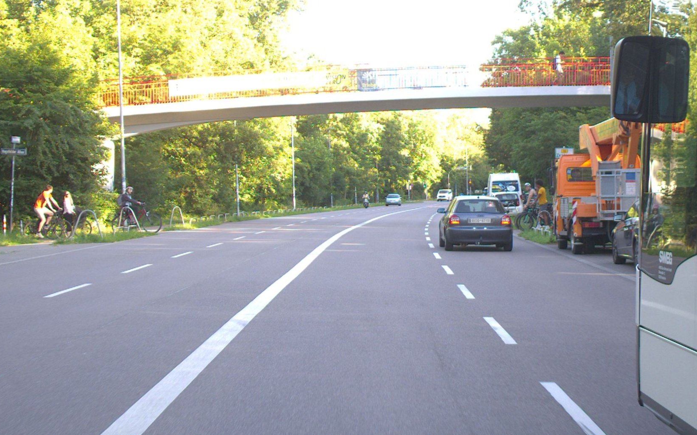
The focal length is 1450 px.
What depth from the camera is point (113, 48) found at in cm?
7372

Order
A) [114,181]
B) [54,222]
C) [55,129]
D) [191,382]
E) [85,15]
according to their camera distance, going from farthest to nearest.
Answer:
[85,15]
[114,181]
[55,129]
[54,222]
[191,382]

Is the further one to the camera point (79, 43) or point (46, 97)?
point (79, 43)

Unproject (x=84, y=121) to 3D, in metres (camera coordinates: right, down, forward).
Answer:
(-10.37, -3.77, 57.10)

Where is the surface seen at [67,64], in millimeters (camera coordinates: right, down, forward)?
(-11392, -6148, 58752)

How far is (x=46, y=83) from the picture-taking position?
5772cm

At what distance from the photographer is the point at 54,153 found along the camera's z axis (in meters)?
56.0

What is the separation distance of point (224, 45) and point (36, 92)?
71.6 feet

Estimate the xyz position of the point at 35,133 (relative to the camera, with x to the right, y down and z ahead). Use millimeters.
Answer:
(-10644, -2839, 49454)

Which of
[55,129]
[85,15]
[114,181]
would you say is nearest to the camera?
[55,129]

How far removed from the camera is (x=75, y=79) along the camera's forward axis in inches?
2299

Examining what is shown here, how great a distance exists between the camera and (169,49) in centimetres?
7400

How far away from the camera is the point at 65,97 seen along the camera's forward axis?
188ft

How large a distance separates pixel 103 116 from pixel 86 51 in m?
3.75

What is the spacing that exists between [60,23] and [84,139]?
15316mm

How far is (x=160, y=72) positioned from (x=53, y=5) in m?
8.82

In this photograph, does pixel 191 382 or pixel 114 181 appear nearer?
pixel 191 382

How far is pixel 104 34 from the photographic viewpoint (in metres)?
71.6

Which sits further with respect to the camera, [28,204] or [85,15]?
[85,15]

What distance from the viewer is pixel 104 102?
59.0 metres

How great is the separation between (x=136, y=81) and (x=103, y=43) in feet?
9.83

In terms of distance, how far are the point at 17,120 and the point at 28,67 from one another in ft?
7.46

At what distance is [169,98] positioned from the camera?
64.7m
